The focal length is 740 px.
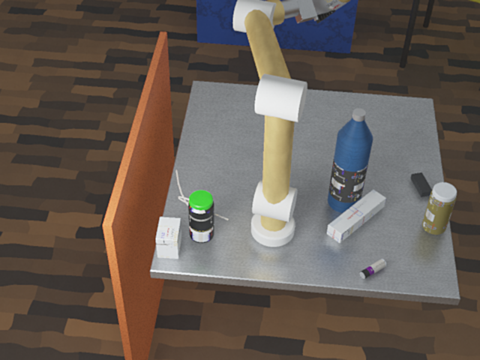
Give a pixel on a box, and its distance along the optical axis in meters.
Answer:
(355, 216), 1.911 meters

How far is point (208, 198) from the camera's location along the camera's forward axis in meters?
1.804

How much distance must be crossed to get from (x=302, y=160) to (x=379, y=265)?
0.419 metres

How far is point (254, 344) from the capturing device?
244.0 cm

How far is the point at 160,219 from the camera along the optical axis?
6.041ft

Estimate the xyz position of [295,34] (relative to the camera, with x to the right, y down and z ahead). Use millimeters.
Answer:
(265, -689, 3533)

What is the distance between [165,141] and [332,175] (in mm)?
680

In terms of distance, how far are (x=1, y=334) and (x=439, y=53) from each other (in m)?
2.374

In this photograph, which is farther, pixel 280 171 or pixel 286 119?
pixel 280 171

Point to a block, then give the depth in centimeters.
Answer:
(421, 184), 202.0 centimeters

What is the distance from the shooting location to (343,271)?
1.829 metres

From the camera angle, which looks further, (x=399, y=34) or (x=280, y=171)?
(x=399, y=34)

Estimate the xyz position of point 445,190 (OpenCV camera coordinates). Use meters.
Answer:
(0.506, 0.027, 1.838)

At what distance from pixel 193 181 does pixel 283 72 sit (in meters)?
0.537

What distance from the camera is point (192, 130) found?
7.158 feet

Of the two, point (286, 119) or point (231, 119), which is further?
point (231, 119)

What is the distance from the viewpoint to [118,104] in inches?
129.14

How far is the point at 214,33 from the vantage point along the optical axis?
11.715 feet

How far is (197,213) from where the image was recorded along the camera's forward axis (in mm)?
1797
